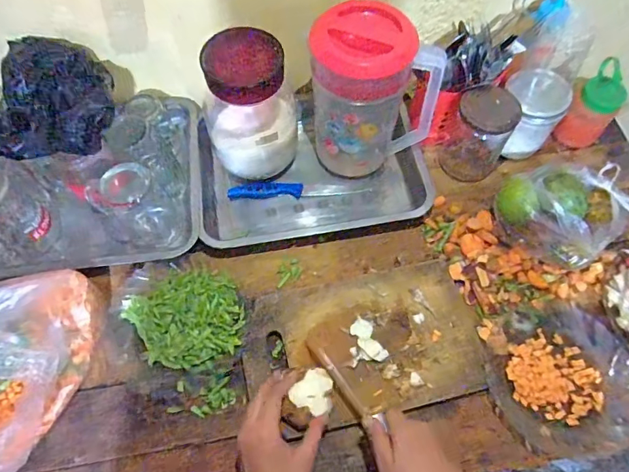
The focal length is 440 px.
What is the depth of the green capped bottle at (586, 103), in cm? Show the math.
Edges: (619, 60), (561, 144)
Physical size across the line of sight: about 16.1 cm
Size in pixels = sqrt((619 - 561)^2 + (144 - 60)^2) = 102 px
Distance from the camera = focal length * physical size / size in pixels = 440 * 16.1 / 102 = 69.5 cm
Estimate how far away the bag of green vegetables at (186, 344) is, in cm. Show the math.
Edges: (200, 269), (200, 417)
Physical size across the line of sight: about 19.4 cm
Size in pixels = 417 - 269 = 148 px
Distance from the camera = focal length * physical size / size in pixels = 440 * 19.4 / 148 = 57.7 cm
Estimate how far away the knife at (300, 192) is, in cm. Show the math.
Edges: (227, 192), (372, 187)
Physical size across the line of sight: about 23.0 cm
Size in pixels = sqrt((372 - 227)^2 + (192 - 187)^2) = 145 px
Distance from the camera = focal length * physical size / size in pixels = 440 * 23.0 / 145 = 69.8 cm
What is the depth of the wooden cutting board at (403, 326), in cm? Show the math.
Edges: (245, 371), (477, 323)
Physical size across the line of sight: about 30.6 cm
Size in pixels = sqrt((477 - 245)^2 + (371 - 323)^2) = 237 px
Distance from the camera = focal length * physical size / size in pixels = 440 * 30.6 / 237 = 56.8 cm
